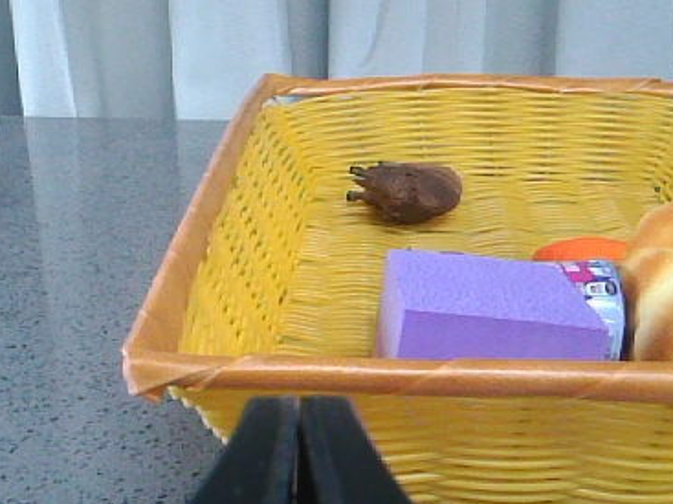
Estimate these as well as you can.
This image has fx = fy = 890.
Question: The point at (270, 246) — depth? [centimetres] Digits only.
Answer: 40.5

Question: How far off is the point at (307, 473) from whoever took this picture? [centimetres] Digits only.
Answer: 9.4

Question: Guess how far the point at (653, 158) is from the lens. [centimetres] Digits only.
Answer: 55.6

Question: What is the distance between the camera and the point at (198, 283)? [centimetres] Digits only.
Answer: 29.8

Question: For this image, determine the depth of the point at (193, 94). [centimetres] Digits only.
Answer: 72.7

